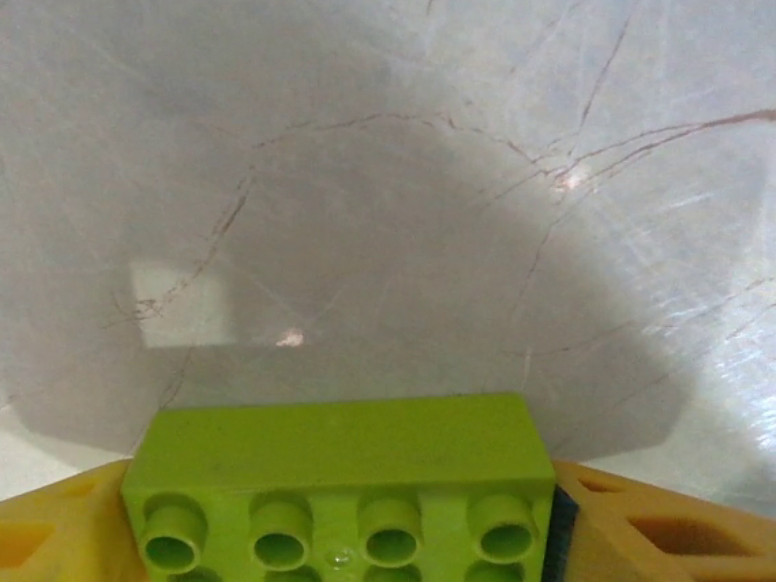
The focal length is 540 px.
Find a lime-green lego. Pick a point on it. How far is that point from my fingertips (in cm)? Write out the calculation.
Where the fingertips would meet: at (341, 491), depth: about 9.3 cm
Lime-green lego: at (401, 506), depth: about 7.8 cm
Ahead = object depth - fingertip depth = 7.8 - 9.3 = -1.5 cm
Right of the fingertips: about 0.9 cm
Down from the fingertips: about -0.3 cm
Straight-line distance = sqrt(ahead^2 + right^2 + down^2) = sqrt((-1.5)^2 + 0.9^2 + (-0.3)^2) = 1.8 cm
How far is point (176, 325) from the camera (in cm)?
8.7
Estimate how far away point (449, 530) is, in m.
0.08
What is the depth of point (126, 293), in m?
0.09
